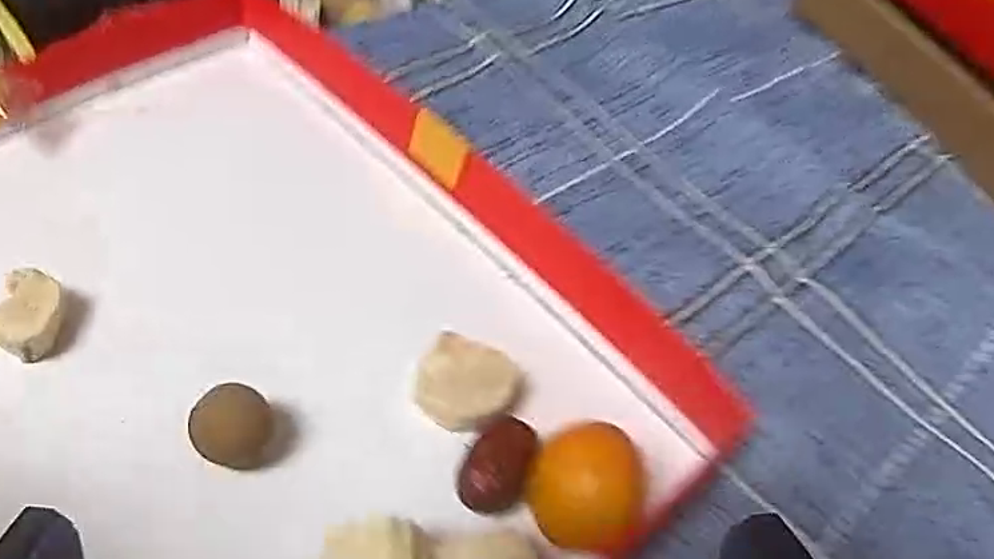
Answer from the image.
[request] To make space for a caption beside the round brown fruit @ [231, 424], away from the dark red date, should the image be padded on the right or left edge?
[reply] left
[request] Starting at the dark red date and applying the offset to the round brown fruit @ [231, 424] twice, on which side of the round brown fruit @ [231, 424] do you land, right or left?
[reply] left
